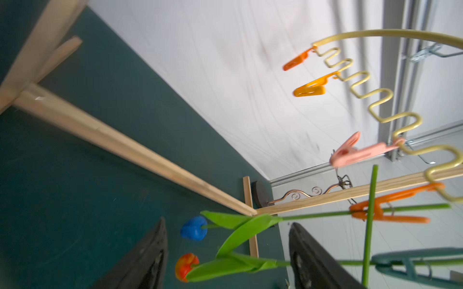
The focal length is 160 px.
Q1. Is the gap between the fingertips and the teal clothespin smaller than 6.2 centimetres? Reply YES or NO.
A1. NO

